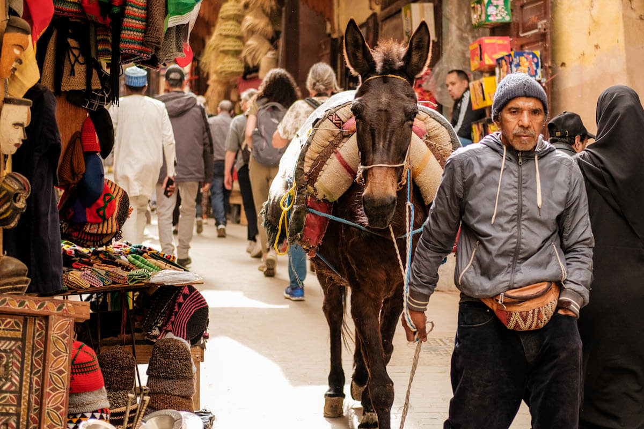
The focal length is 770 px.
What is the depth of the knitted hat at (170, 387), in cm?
395.5
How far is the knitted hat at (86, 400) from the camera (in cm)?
337.9
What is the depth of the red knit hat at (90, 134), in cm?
429.7
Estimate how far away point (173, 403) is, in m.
3.916
